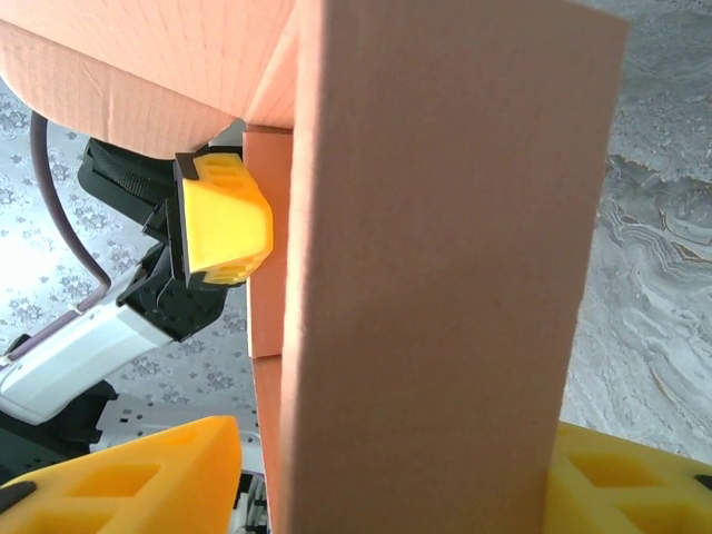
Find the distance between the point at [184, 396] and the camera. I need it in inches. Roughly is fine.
Close to 29 inches.
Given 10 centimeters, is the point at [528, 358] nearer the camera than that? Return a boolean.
True
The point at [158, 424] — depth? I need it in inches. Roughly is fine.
It's 17 inches away.
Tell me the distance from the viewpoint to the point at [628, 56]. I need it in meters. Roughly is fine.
0.35 meters.
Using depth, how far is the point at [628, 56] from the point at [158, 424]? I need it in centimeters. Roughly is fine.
Around 55 centimeters, point to point.
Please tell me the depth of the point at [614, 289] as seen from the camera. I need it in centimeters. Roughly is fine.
It's 30 centimeters away.
